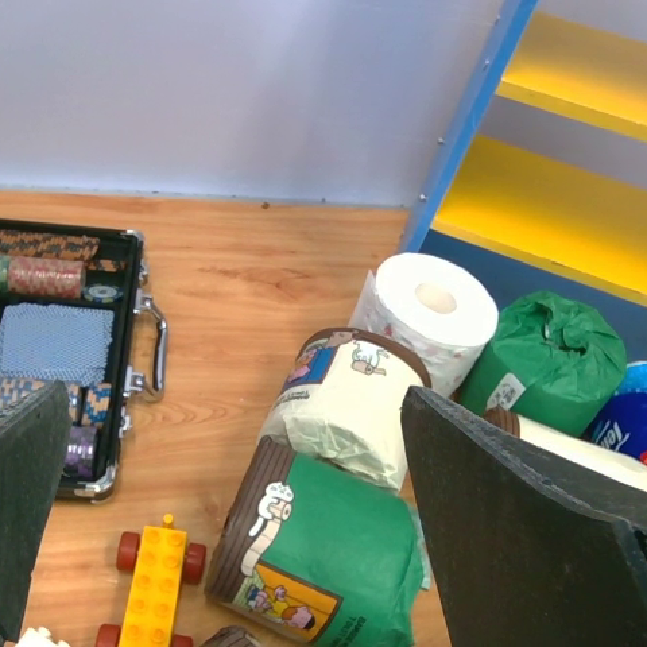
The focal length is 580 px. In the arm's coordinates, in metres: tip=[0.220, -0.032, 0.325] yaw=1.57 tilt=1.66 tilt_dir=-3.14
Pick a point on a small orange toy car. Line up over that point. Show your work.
Small orange toy car: at (165, 560)
Where the gripper would land: below the picture
Error right in the picture: about -0.012 m
Error up in the picture: about 0.074 m
Picture right, in the arm's axes = (cos(yaw), sin(yaw)) = (cos(1.57), sin(1.57)) = (0.001, 1.000)
Picture up, in the arm's axes = (-sin(yaw), cos(yaw)) = (-1.000, 0.001)
Move = error right * picture right + error up * picture up = -0.012 * (0.001, 1.000) + 0.074 * (-1.000, 0.001) = (-0.074, -0.012) m
Goal = tip + move = (0.220, -0.032) + (-0.074, -0.012) = (0.146, -0.044) m
Distance to move = sqrt((-0.074)^2 + (-0.012)^2) = 0.075 m
Lined up before the move (within 0.02 m)? 0.075 >= 0.02, so no
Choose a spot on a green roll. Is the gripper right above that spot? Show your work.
Green roll: at (550, 370)
Where the gripper would land: below the picture
Error right in the picture: about 0.276 m
Error up in the picture: about 0.203 m
Picture right, in the arm's axes = (cos(yaw), sin(yaw)) = (cos(1.57), sin(1.57)) = (0.001, 1.000)
Picture up, in the arm's axes = (-sin(yaw), cos(yaw)) = (-1.000, 0.001)
Move = error right * picture right + error up * picture up = 0.276 * (0.001, 1.000) + 0.203 * (-1.000, 0.001) = (-0.203, 0.276) m
Goal = tip + move = (0.220, -0.032) + (-0.203, 0.276) = (0.017, 0.244) m
Distance to move = sqrt((-0.203)^2 + 0.276^2) = 0.343 m
Lined up (within 0.02 m)? 0.343 >= 0.02, so no
